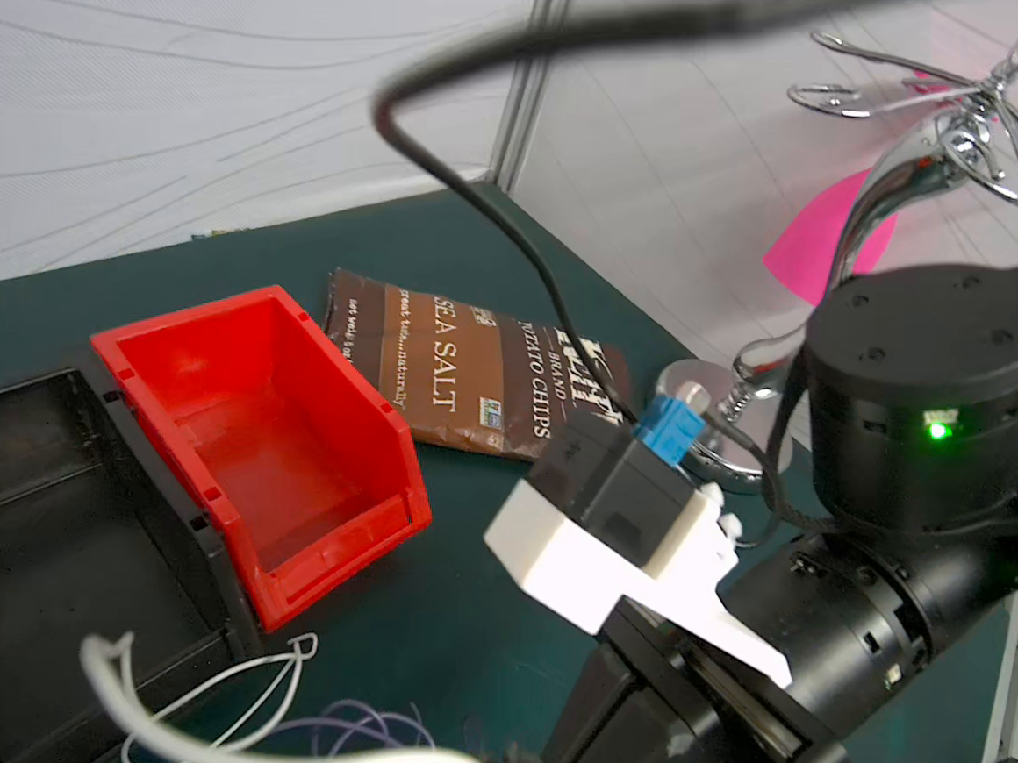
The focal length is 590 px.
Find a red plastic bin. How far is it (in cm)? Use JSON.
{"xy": [285, 445], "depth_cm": 41.2}
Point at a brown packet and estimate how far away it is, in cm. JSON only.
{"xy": [484, 376], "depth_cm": 48.3}
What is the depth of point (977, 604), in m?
0.182
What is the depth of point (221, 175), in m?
0.528
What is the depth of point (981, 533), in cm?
16.9
